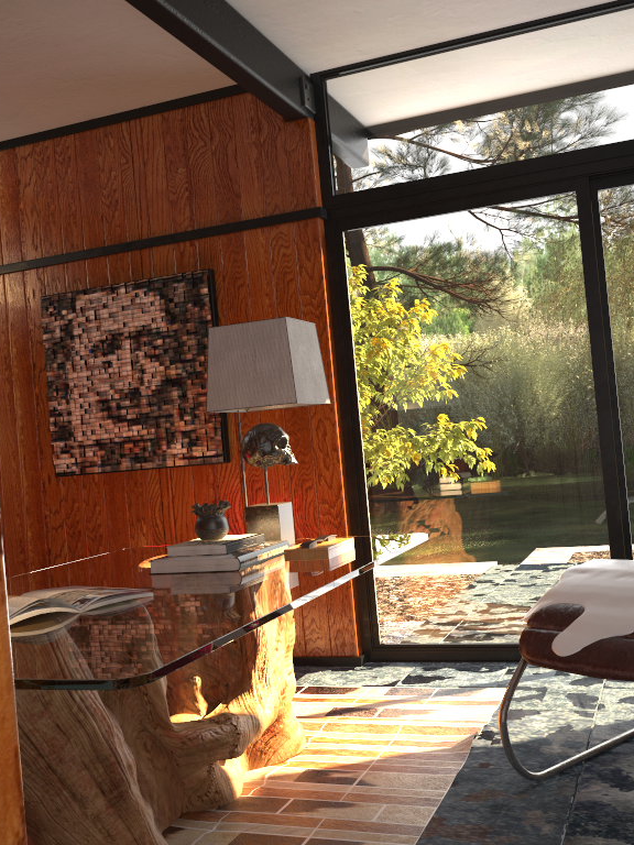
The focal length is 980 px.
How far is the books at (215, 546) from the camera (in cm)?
288.1
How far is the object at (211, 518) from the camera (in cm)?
289.7
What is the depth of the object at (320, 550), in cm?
287.2
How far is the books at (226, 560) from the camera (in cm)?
287.0
